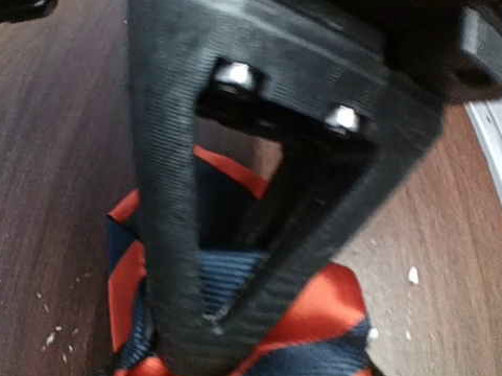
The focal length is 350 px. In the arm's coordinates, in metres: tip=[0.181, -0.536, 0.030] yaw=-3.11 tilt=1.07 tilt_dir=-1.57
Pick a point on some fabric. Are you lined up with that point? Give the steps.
Fabric: pixel (308, 363)
Where the gripper would land if it went straight down: (239, 350)
Offset right in the picture ≈ 0.012 m
Offset up in the picture ≈ -0.007 m
Picture right, in the arm's axes = (cos(yaw), sin(yaw)) = (cos(-3.11), sin(-3.11)) = (-1.000, -0.032)
Picture up, in the arm's axes = (-sin(yaw), cos(yaw)) = (0.032, -1.000)
Move = offset right × picture right + offset up × picture up = 0.012 × (-1.000, -0.032) + (-0.007) × (0.032, -1.000) = (-0.012, 0.007) m
Target = tip + move = (0.181, -0.536) + (-0.012, 0.007) = (0.169, -0.529) m
Distance to move = √((-0.012)² + 0.007²) = 0.014 m
Lined up (within 0.02 m)? 0.014 < 0.02, so yes
